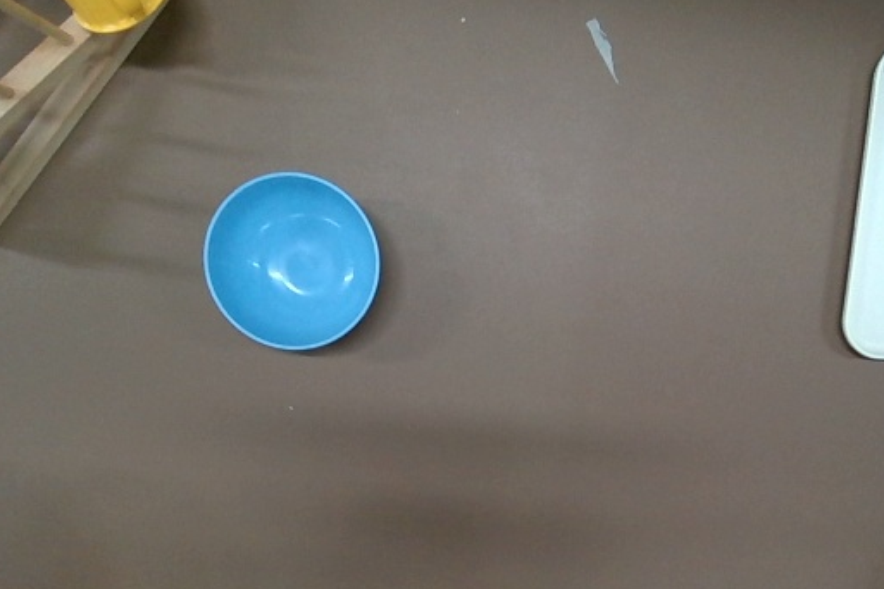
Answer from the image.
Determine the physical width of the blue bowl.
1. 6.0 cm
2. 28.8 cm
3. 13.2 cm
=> 3
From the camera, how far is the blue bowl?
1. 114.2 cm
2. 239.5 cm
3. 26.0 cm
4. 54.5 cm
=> 4
